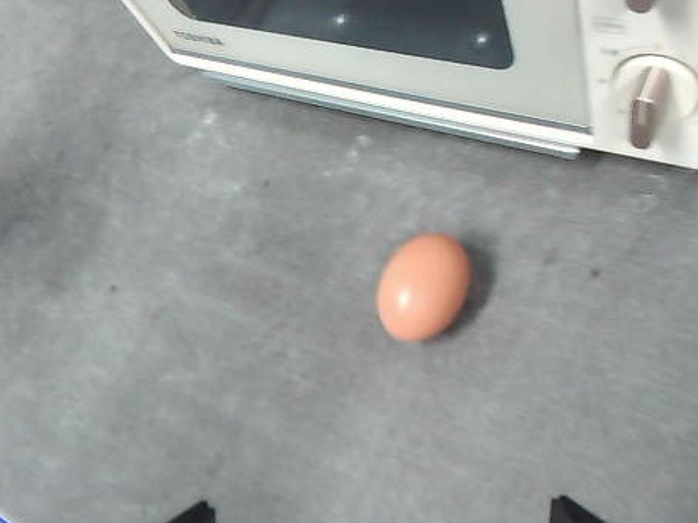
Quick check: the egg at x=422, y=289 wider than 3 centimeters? Yes
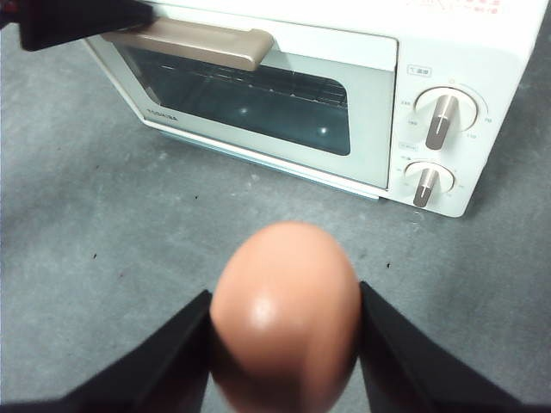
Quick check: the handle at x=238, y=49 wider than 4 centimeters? No
